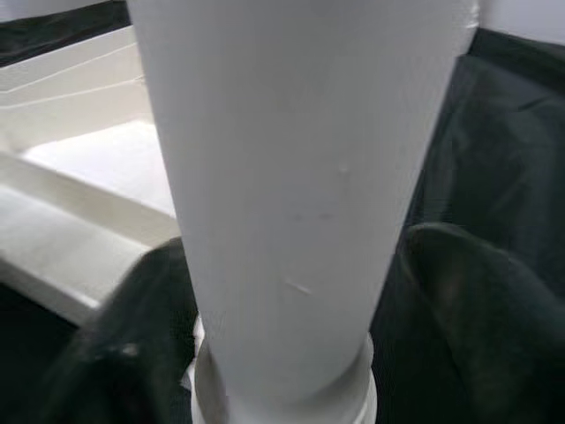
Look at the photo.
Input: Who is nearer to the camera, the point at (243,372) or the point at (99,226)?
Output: point at (243,372)
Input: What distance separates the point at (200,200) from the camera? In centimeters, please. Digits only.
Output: 5.6
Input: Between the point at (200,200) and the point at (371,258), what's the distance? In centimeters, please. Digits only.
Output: 3.0
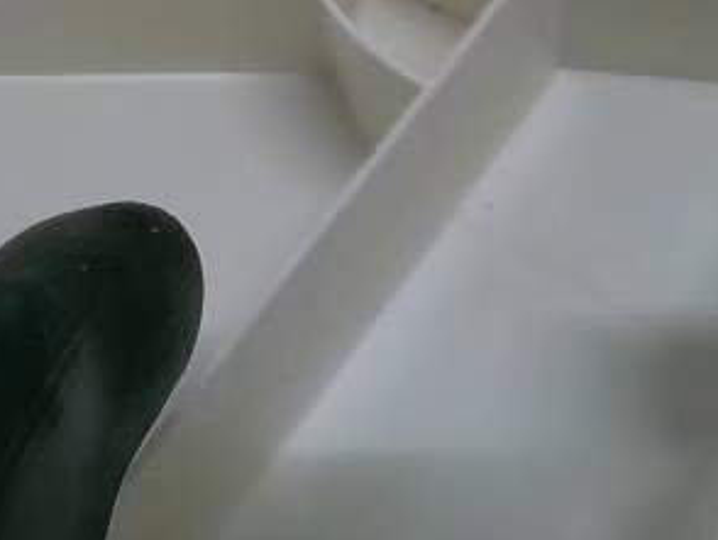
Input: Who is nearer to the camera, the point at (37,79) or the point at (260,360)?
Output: point at (260,360)
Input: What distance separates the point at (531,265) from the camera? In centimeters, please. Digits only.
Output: 12.5
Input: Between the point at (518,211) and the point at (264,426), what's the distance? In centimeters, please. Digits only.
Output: 4.3
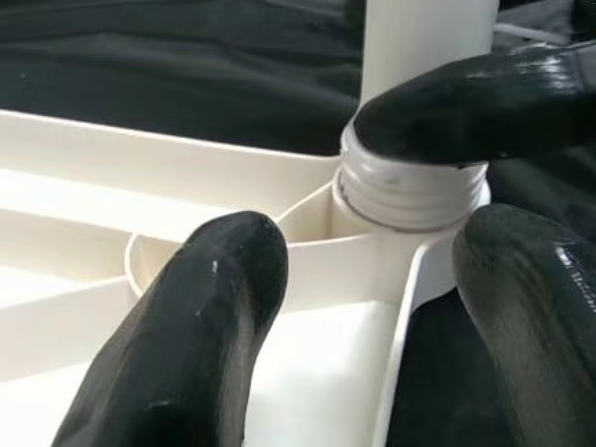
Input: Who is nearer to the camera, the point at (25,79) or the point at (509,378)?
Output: point at (509,378)
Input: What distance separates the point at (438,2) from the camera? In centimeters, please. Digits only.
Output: 12.4
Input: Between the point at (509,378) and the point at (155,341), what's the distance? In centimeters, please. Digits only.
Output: 4.9
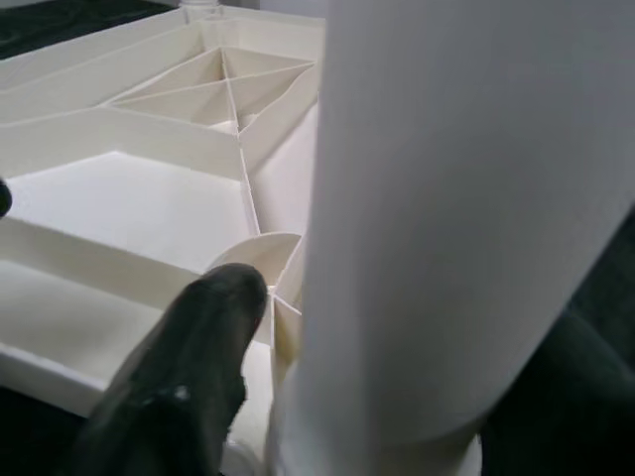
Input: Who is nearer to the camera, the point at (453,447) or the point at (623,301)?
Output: point at (453,447)
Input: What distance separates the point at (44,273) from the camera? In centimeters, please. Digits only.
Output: 17.7
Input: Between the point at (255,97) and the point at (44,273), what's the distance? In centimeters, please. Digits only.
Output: 22.2
